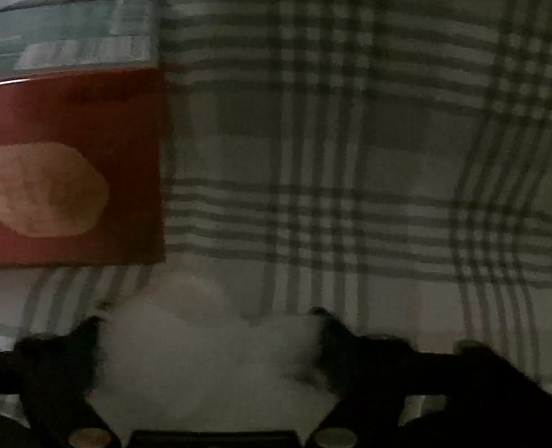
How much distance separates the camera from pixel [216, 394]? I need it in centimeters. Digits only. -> 12.1
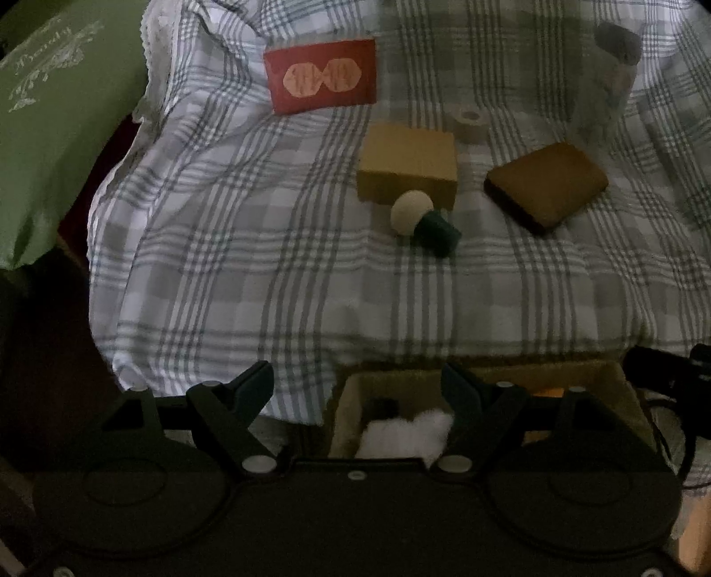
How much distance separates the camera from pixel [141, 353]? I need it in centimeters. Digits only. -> 22.5
